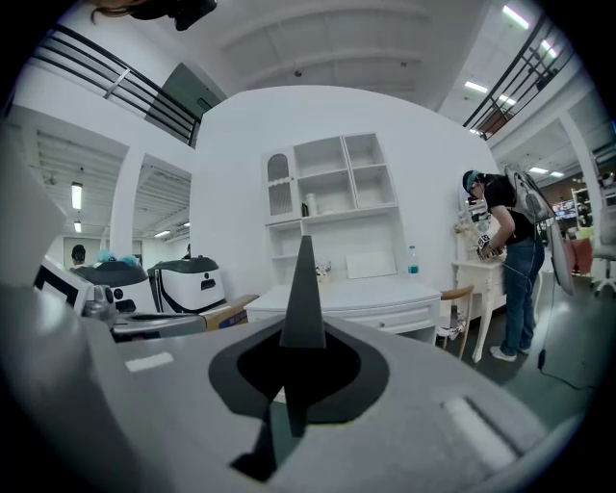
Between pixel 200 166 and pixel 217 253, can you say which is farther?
pixel 200 166

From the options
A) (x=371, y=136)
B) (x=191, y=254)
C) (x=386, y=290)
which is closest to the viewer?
(x=386, y=290)

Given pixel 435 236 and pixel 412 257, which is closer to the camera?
pixel 412 257

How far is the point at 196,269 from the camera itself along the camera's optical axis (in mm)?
995

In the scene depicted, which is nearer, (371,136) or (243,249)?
(371,136)

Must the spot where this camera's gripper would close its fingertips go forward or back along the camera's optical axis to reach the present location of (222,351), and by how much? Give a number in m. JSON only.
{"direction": "back", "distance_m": 0.052}

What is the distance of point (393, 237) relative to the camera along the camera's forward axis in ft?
3.383

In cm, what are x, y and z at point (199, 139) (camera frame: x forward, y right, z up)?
(172.7, -173.3, 171.2)

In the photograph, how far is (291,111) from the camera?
4.332 ft

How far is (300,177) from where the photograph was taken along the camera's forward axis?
102.0 centimetres

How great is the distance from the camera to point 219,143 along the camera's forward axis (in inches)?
61.90

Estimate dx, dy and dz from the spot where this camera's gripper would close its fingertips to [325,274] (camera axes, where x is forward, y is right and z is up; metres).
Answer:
(0.916, 0.145, -0.165)

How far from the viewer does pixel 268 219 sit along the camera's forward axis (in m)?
1.058

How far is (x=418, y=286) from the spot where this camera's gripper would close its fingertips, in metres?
0.842

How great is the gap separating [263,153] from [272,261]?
91.1 centimetres

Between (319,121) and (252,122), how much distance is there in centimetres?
87.2

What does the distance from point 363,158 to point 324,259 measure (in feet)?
3.147

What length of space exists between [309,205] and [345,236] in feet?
1.268

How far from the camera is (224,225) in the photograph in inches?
57.41

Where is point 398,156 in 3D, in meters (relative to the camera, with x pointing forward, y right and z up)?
(1.060, 0.831, 0.793)

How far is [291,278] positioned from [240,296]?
611 millimetres

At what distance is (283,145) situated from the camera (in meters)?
1.318

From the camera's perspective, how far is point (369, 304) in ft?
1.875

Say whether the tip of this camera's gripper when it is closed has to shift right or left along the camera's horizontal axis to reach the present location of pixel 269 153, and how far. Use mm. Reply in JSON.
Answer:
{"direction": "left", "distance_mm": 298}

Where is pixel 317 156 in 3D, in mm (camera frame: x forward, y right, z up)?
(1185, 95, 791)

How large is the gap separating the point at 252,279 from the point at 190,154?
223.1 centimetres

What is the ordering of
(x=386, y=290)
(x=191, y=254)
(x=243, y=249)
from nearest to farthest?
(x=386, y=290)
(x=243, y=249)
(x=191, y=254)
